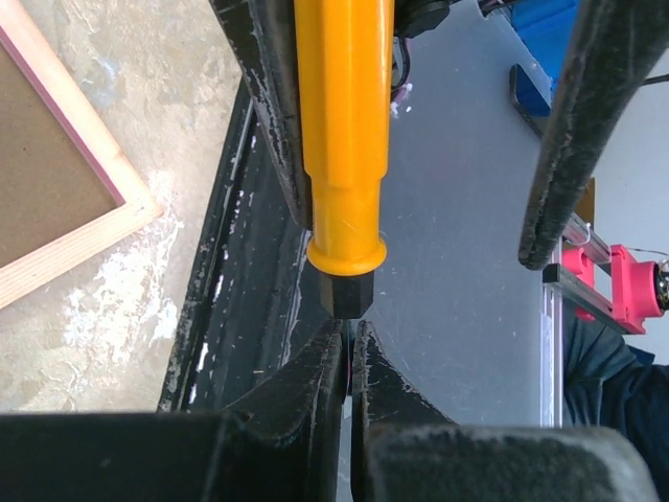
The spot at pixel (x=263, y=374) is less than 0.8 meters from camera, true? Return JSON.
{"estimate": true}
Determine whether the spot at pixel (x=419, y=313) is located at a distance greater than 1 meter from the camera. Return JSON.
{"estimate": false}
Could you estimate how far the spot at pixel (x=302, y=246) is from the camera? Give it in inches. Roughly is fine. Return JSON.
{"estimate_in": 14}
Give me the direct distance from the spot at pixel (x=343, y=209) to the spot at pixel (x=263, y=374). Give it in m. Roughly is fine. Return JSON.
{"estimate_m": 0.25}
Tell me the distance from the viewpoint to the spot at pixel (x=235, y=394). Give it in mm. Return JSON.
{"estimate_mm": 303}
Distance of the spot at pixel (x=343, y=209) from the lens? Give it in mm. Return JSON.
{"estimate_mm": 96}
